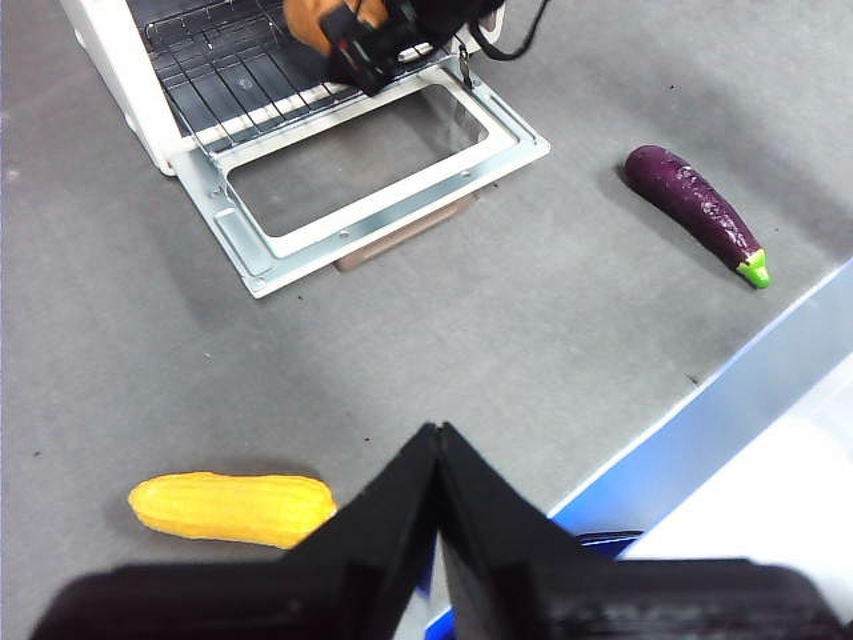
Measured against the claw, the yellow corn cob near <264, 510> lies left.
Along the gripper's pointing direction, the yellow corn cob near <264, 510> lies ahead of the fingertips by 21.8 cm.
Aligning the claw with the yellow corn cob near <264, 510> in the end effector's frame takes 11.2 cm to the left and 18.0 cm down.
